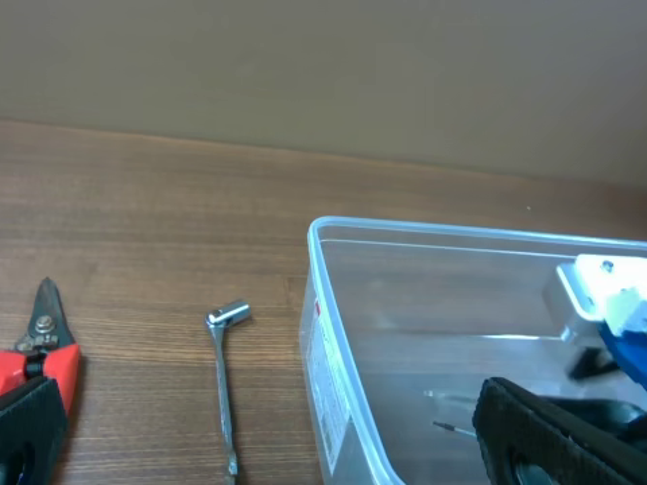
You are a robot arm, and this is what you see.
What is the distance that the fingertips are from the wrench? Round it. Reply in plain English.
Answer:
About 23 centimetres.
